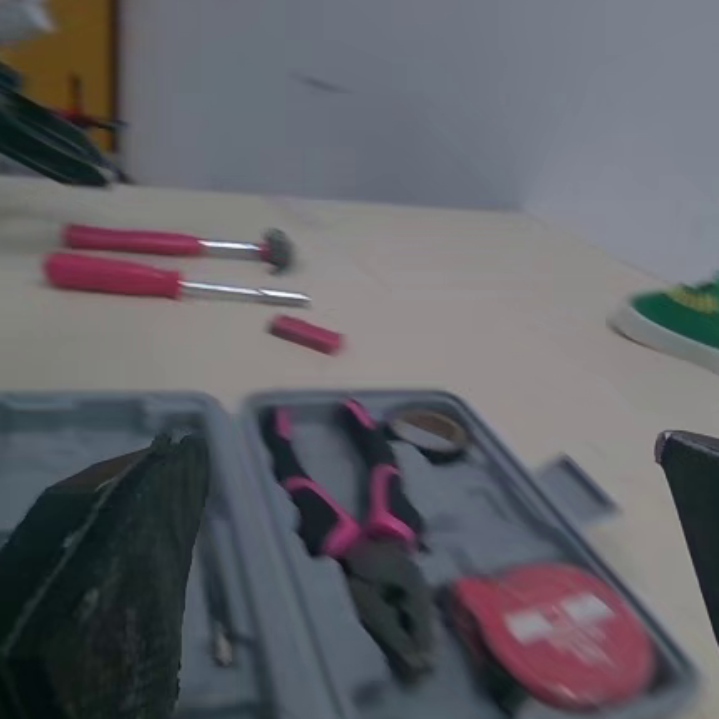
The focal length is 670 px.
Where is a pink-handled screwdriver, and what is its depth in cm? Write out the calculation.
Location: (276, 249)
Opposite edges: (67, 246), (294, 252)
Size in pixels = sqrt((294 - 67)^2 + (252 - 246)^2) = 227 px
Actual size ≈ 17.3 cm
Depth = focal length * actual size / size in pixels = 670 * 17.3 / 227 = 51.1 cm
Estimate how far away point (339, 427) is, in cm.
32.8
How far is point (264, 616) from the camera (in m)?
0.204
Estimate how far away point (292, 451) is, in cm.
29.5
